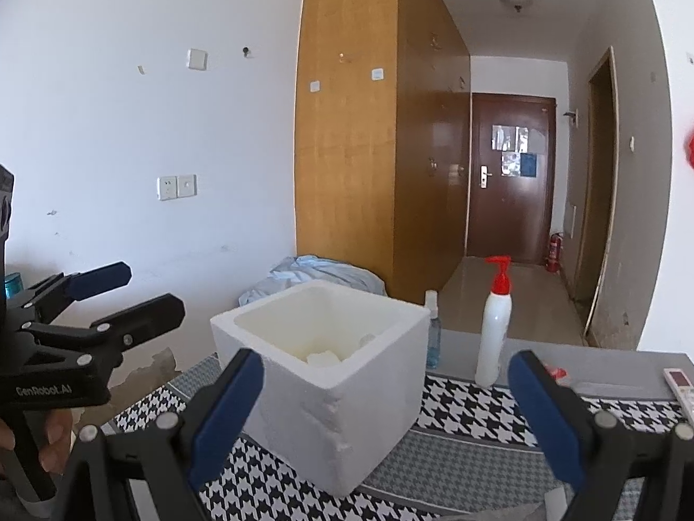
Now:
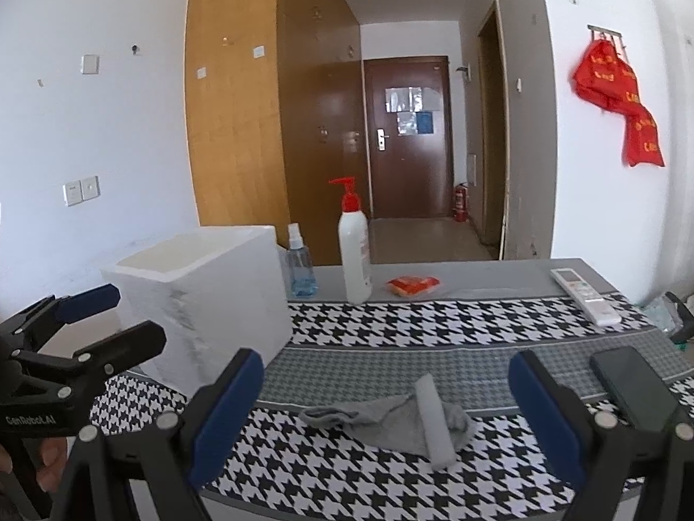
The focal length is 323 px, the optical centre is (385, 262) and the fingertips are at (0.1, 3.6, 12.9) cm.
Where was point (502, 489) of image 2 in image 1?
out of view
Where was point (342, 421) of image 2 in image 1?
out of view
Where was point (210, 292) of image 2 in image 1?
[359, 392]
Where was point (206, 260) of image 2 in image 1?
[363, 361]
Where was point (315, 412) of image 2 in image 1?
out of view
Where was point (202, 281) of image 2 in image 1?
[355, 383]
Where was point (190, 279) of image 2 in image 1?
[346, 384]
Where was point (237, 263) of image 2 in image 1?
[391, 353]
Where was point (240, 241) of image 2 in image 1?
[397, 332]
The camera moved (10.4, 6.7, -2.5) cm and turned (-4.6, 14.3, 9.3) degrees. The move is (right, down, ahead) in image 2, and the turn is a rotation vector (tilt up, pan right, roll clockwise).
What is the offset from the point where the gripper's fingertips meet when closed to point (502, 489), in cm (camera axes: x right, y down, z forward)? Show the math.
Same point in image 1: out of view, so can't triangulate
Depth ≈ 20.0 cm
Right of the camera ≈ 9.4 cm
Down from the camera ≈ 18.2 cm
Offset = (right, down, depth) - fingertips = (9.4, 18.2, 20.0) - (0.1, 3.6, 12.9) = (9.3, 14.6, 7.1) cm
Is that point where the fingertips would close? no
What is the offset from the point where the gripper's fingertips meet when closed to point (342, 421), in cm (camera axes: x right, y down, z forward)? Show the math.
Same point in image 1: out of view, so can't triangulate
Depth ≈ 27.5 cm
Right of the camera ≈ -4.0 cm
Down from the camera ≈ 14.9 cm
Offset = (right, down, depth) - fingertips = (-4.0, 14.9, 27.5) - (0.1, 3.6, 12.9) = (-4.1, 11.3, 14.6) cm
Is that point where the fingertips would close? no
